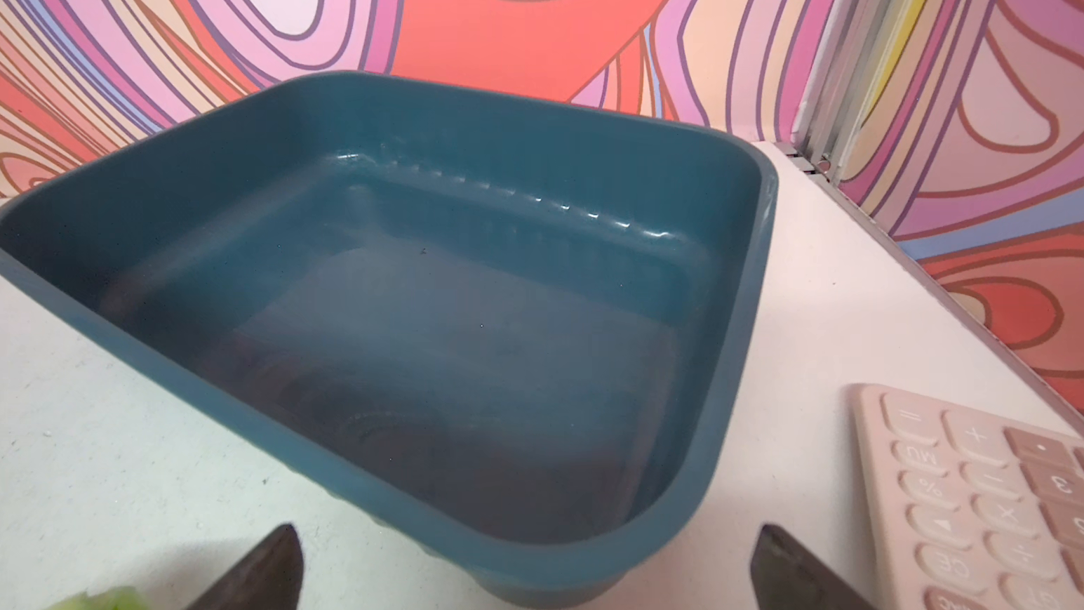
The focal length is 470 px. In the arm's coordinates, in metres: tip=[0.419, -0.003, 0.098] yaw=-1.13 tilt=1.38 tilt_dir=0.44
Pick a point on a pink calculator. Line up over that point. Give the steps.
Pink calculator: at (1054, 519)
Going straight down, the gripper lands at: (528, 592)
Offset right in the picture: about 0.177 m
Offset up in the picture: about 0.038 m
Picture right, in the arm's axes = (cos(yaw), sin(yaw)) = (cos(-1.13), sin(-1.13)) = (0.427, -0.904)
Picture up, in the arm's axes = (-sin(yaw), cos(yaw)) = (0.904, 0.427)
Move = offset right * picture right + offset up * picture up = 0.177 * (0.427, -0.904) + 0.038 * (0.904, 0.427) = (0.110, -0.144) m
Target = tip + move = (0.419, -0.003) + (0.110, -0.144) = (0.529, -0.147) m
Length of the move = sqrt(0.110^2 + (-0.144)^2) = 0.181 m
Lined up already (within 0.02 m)? 0.181 >= 0.02, so no
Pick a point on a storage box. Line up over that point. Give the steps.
Storage box: at (457, 359)
Going straight down, the gripper lands at: (528, 592)
Offset right in the picture: about -0.037 m
Offset up in the picture: about 0.127 m
Picture right, in the arm's axes = (cos(yaw), sin(yaw)) = (cos(-1.13), sin(-1.13)) = (0.427, -0.904)
Picture up, in the arm's axes = (-sin(yaw), cos(yaw)) = (0.904, 0.427)
Move = offset right * picture right + offset up * picture up = -0.037 * (0.427, -0.904) + 0.127 * (0.904, 0.427) = (0.099, 0.088) m
Target = tip + move = (0.419, -0.003) + (0.099, 0.088) = (0.518, 0.085) m
Length of the move = sqrt(0.099^2 + 0.088^2) = 0.132 m
Lined up already (within 0.02 m)? 0.132 >= 0.02, so no
